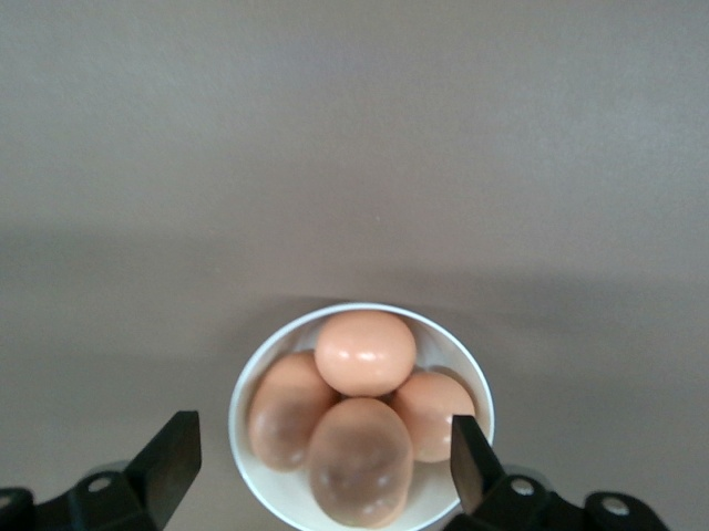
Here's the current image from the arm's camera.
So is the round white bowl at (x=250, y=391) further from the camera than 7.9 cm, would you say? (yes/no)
Yes
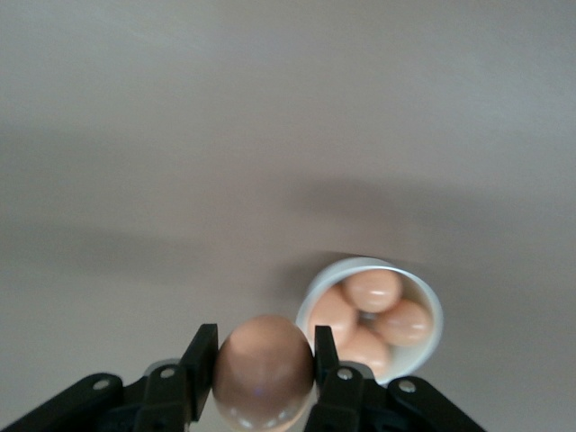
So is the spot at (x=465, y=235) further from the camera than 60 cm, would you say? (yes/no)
No
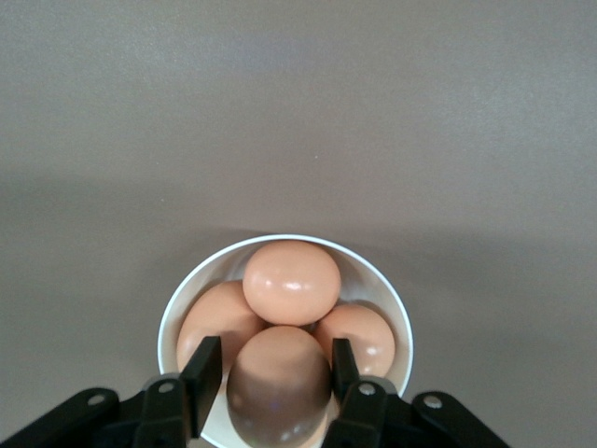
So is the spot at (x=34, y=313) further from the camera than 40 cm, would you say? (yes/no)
No
